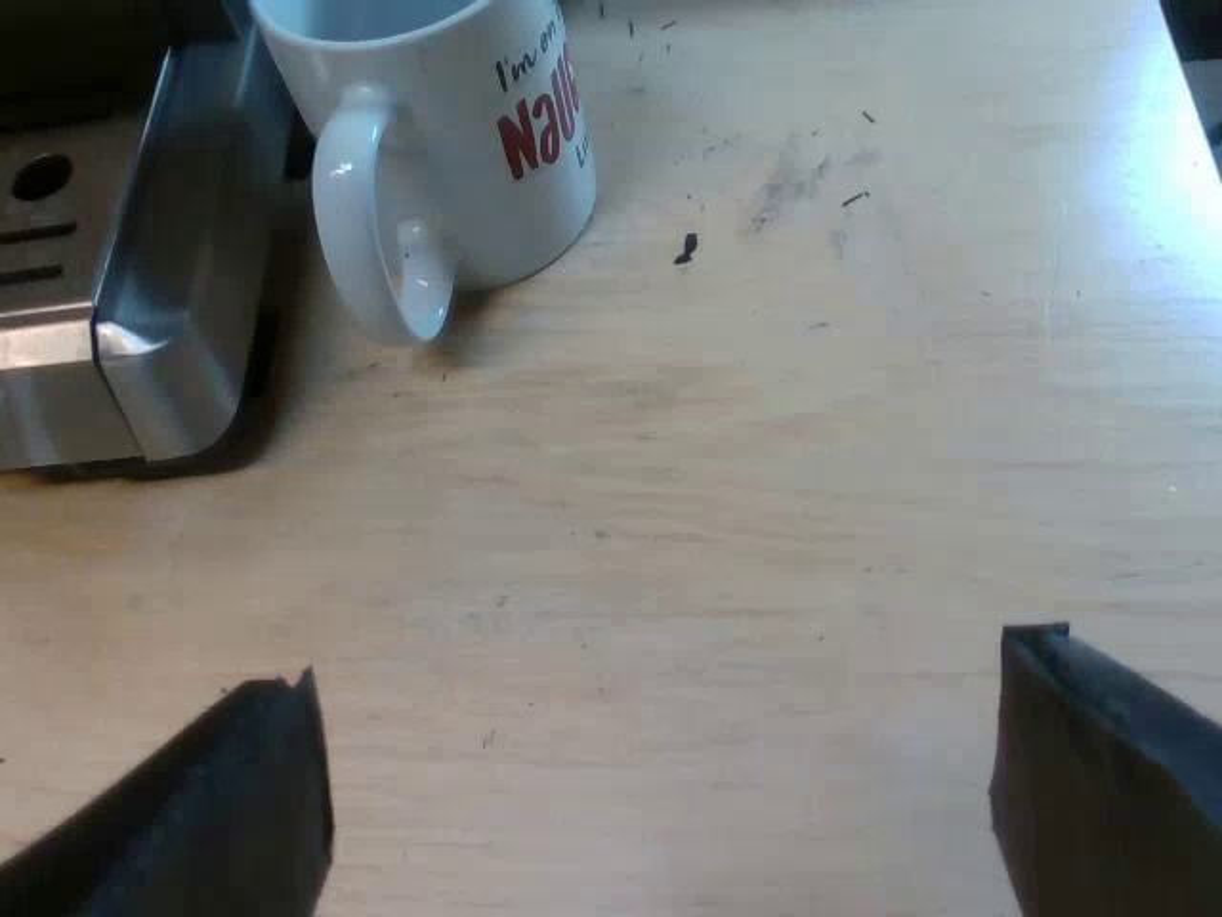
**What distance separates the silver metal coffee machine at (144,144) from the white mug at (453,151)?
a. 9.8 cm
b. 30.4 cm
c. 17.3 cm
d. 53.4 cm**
a.

